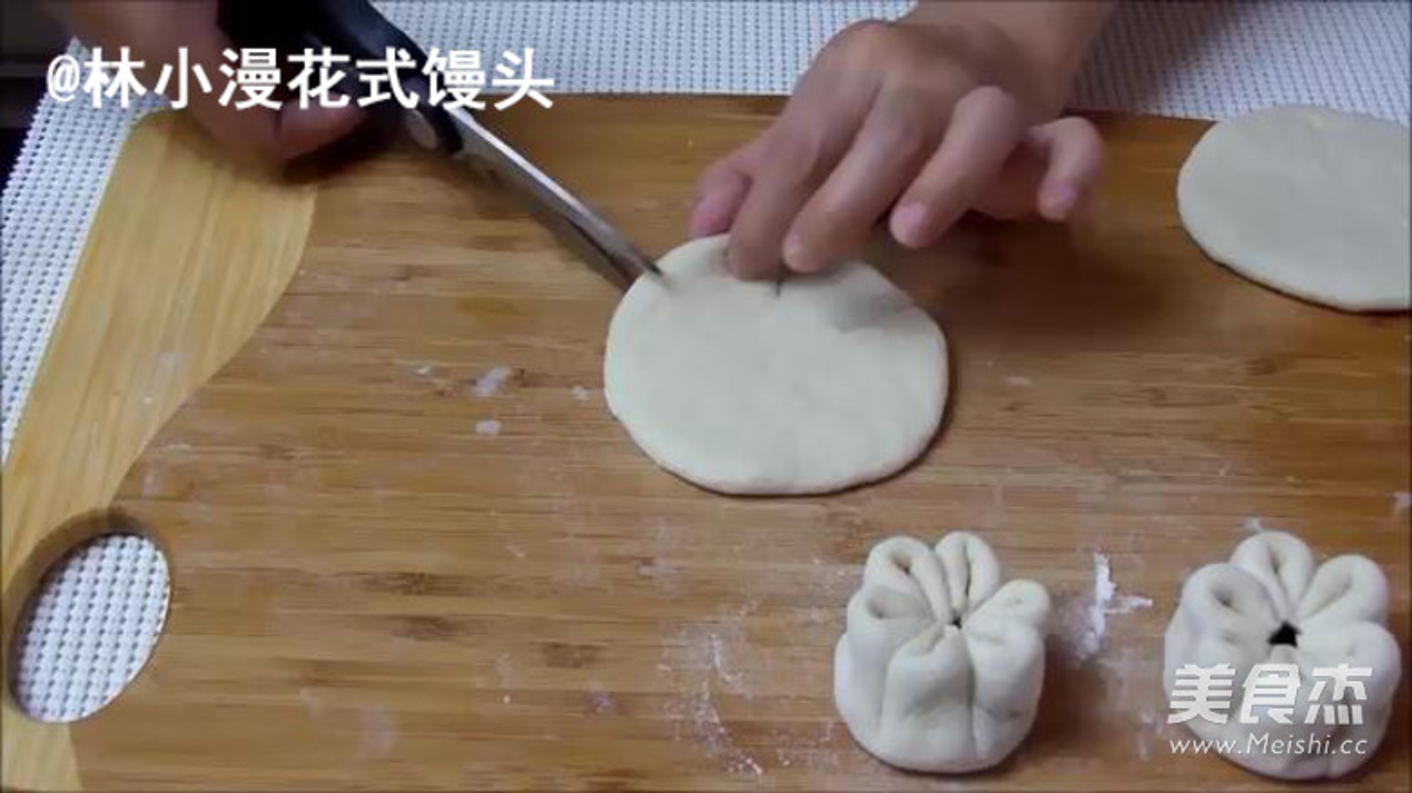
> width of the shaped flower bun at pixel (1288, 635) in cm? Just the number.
5.8
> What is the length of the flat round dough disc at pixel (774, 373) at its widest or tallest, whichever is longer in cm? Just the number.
9.6
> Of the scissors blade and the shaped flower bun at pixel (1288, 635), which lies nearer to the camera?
shaped flower bun
